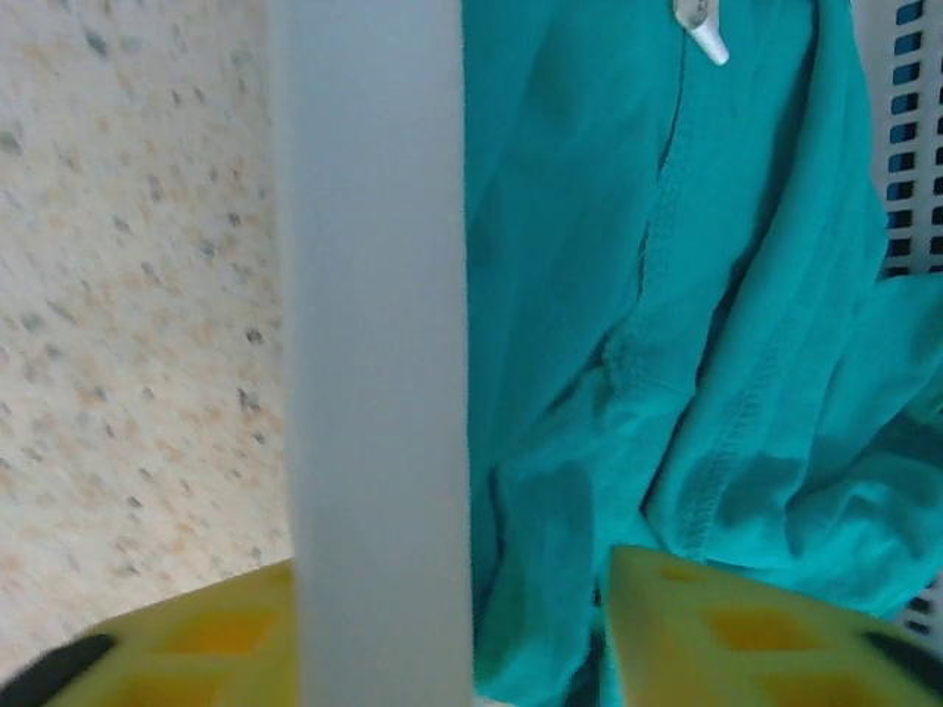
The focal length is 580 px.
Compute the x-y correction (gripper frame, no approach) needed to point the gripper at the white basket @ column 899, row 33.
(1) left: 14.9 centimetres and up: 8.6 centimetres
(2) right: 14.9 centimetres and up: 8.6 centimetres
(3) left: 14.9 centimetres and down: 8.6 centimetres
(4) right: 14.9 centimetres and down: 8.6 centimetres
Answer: 2
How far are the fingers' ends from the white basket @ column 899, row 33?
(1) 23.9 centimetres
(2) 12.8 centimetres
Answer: 1
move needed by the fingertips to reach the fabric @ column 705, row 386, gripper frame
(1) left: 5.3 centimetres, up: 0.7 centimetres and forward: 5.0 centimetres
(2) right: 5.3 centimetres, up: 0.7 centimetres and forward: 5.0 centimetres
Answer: 2
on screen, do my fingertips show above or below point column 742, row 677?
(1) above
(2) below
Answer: 1
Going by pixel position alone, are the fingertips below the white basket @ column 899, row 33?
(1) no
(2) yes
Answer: 2
